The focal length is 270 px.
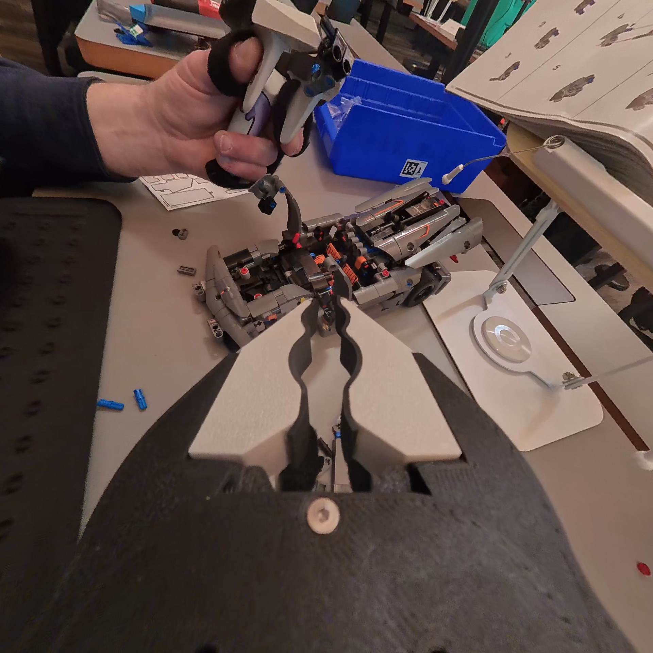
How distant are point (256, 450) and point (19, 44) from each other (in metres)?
3.210

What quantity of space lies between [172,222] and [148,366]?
7.01 inches

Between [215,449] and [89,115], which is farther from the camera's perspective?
[89,115]

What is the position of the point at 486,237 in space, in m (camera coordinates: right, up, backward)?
(0.274, 0.152, -0.469)

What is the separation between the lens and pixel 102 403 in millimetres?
196

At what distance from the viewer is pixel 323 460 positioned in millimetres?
215

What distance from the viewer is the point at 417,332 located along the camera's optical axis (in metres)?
0.315

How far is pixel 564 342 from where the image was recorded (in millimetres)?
367

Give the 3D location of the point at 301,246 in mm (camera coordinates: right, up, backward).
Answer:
(-27, 89, -303)

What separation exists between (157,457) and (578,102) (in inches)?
13.76

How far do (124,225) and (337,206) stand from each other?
27.0 centimetres

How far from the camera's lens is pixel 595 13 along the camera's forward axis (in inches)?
9.56

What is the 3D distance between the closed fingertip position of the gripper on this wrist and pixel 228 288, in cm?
12.2

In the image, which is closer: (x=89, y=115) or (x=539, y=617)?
(x=539, y=617)

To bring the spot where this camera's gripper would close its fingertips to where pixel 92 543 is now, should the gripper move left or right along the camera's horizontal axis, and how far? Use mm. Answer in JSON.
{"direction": "left", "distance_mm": 42}

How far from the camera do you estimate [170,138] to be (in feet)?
0.825

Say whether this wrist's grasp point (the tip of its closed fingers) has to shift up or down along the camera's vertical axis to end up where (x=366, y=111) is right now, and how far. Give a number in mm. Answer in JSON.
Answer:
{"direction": "up", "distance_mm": 279}

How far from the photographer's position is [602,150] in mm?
199

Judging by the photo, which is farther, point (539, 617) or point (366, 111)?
point (366, 111)

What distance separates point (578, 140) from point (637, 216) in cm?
7.9

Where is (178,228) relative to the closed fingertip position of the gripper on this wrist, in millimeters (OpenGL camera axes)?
(-168, 96, -158)

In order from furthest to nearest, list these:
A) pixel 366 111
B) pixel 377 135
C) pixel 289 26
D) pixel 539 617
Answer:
pixel 377 135
pixel 366 111
pixel 289 26
pixel 539 617

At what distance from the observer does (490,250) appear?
453mm

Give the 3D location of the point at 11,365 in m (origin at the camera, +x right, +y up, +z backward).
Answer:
(-0.210, -0.026, -0.183)

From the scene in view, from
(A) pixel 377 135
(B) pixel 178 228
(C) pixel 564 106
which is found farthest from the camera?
(A) pixel 377 135

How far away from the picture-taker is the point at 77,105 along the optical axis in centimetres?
23.5

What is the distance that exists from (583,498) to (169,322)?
0.413 m
